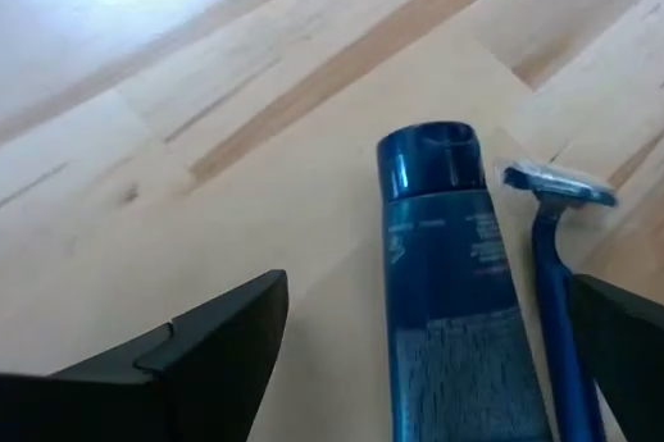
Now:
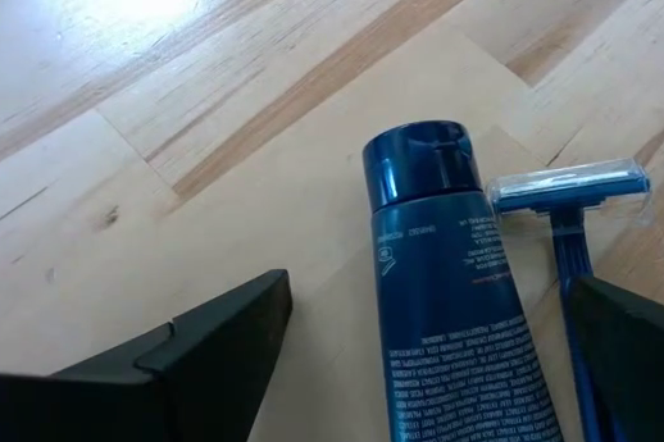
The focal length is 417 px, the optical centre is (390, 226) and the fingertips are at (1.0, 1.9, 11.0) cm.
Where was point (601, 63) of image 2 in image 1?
[600, 72]
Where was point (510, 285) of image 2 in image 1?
[508, 277]
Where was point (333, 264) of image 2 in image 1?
[342, 250]
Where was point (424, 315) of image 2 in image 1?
[428, 302]
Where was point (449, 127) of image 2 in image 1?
[459, 128]
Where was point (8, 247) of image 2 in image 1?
[28, 219]
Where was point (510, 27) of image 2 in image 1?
[517, 33]
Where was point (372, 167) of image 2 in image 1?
[385, 161]
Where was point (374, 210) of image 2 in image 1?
[386, 202]
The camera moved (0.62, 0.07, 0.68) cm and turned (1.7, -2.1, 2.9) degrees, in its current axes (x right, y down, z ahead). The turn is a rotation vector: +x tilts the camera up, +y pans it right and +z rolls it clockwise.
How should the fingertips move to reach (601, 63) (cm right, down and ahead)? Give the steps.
Same point in image 1: (600, 72)
Lens distortion: small
Corrected for the turn = (600, 72) rotated by (-1.7, 2.1, -2.9) degrees = (609, 72)
Shift in y = 72 − 63 = 9 px, too small to triangulate
Depth by eye ≈ 14.5 cm
Right of the camera = (x − centre x) × depth ÷ focal length = (601 − 390) × 14.5 ÷ 417 = 7.3 cm
Down from the camera = (y − centre y) × depth ÷ focal length = (63 − 226) × 14.5 ÷ 417 = -5.7 cm
From the fingertips = (right, down, depth) − fingertips = (7.3, -5.7, 14.5) − (1.0, 1.9, 11.0) = (6.3, -7.6, 3.5) cm
Would closing now pinch that exact spot? no
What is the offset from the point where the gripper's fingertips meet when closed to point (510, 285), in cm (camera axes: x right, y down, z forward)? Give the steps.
Same point in image 1: (508, 277)
Lens distortion: small
Corrected for the turn = (508, 277) rotated by (-1.7, 2.1, -2.9) degrees = (528, 284)
Shift in x = 528 − 510 = 18 px
Pixels from centre = 528 − 390 = 138 px
Depth = (focal length × move right − pixels from centre × move ahead) ÷ shift = (417 × 0.62 − 138 × 0.68) ÷ 18 = (258.54 − 93.84) ÷ 18 = 164.7 ÷ 18 = 9.1 cm
Right of the camera = (x − centre x) × depth ÷ focal length = (510 − 390) × 9.1 ÷ 417 = 2.6 cm
Down from the camera = (y − centre y) × depth ÷ focal length = (285 − 226) × 9.1 ÷ 417 = 1.3 cm
From the fingertips = (right, down, depth) − fingertips = (2.6, 1.3, 9.1) − (1.0, 1.9, 11.0) = (1.6, -0.6, -1.9) cm
Would closing now pinch that exact spot? maybe
